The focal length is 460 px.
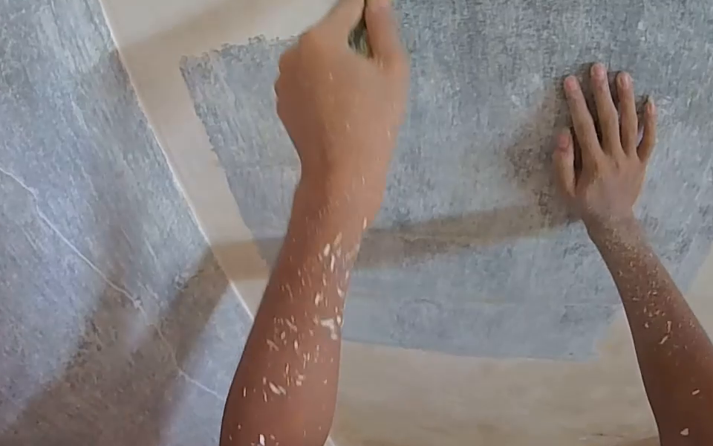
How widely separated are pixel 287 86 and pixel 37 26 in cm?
31.9

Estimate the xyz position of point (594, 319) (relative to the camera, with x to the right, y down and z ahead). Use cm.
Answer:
(35.3, 14.5, 60.2)

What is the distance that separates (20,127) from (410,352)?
701 millimetres

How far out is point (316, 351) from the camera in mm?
288

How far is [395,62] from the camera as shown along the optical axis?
0.265 metres

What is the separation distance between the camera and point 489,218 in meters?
0.516

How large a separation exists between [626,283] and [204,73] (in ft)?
1.604

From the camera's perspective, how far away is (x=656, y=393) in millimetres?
306

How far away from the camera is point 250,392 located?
287 millimetres

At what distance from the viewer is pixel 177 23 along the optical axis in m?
0.432

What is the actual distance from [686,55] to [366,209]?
1.073 feet

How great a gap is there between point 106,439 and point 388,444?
90.8cm

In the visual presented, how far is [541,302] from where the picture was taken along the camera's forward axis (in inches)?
23.59

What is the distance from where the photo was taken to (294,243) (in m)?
0.278

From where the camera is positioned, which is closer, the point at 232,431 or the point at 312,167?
the point at 312,167

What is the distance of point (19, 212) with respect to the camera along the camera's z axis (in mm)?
369

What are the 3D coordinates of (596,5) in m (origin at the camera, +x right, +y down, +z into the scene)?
(0.204, -0.181, 0.315)

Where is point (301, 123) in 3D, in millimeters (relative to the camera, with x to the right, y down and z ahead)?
(-33, -59, 269)

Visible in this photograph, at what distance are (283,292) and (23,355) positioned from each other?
0.338 metres
